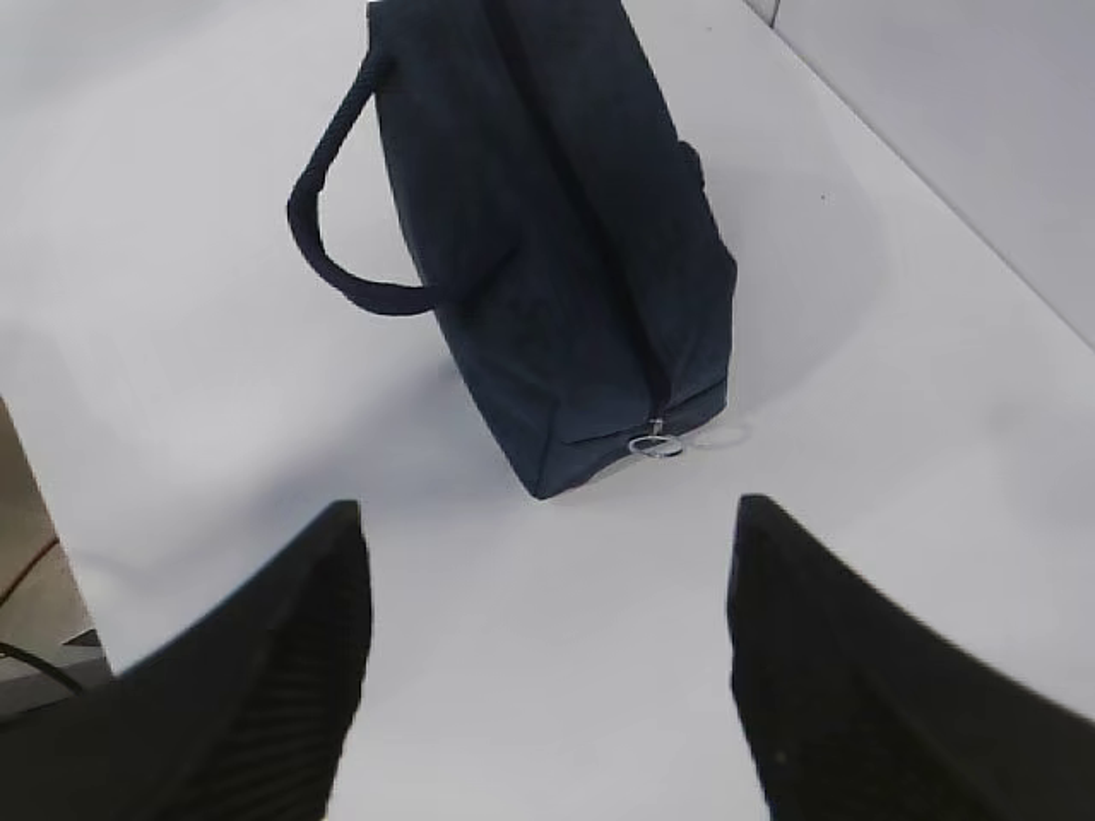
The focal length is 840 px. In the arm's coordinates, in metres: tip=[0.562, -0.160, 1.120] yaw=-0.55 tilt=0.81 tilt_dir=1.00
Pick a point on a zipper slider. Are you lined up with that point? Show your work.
Zipper slider: pixel (644, 445)
Spot straight below the gripper: (521, 674)
Offset right in the image ~ 0.067 m
Offset up in the image ~ 0.116 m
Image right, in the arm's axes = (cos(yaw), sin(yaw)) = (cos(-0.55), sin(-0.55)) = (0.853, -0.523)
Image up, in the arm's axes = (-sin(yaw), cos(yaw)) = (0.523, 0.853)
Move = offset right * image right + offset up * image up = 0.067 * (0.853, -0.523) + 0.116 * (0.523, 0.853) = (0.118, 0.064) m
Target = tip + move = (0.562, -0.160) + (0.118, 0.064) = (0.680, -0.096) m
Length of the move = sqrt(0.118**2 + 0.064**2) = 0.134 m
Lined up (within 0.02 m)? 0.134 >= 0.02, so no
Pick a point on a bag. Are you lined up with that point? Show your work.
Bag: pixel (575, 265)
Spot straight below the gripper: (521, 674)
Offset right in the image ~ 0.022 m
Offset up in the image ~ 0.154 m
Image right, in the arm's axes = (cos(yaw), sin(yaw)) = (cos(-0.55), sin(-0.55)) = (0.853, -0.523)
Image up, in the arm's axes = (-sin(yaw), cos(yaw)) = (0.523, 0.853)
Move = offset right * image right + offset up * image up = 0.022 * (0.853, -0.523) + 0.154 * (0.523, 0.853) = (0.099, 0.120) m
Target = tip + move = (0.562, -0.160) + (0.099, 0.120) = (0.661, -0.040) m
Length of the move = sqrt(0.099**2 + 0.120**2) = 0.156 m
Lined up (within 0.02 m)? 0.156 >= 0.02, so no
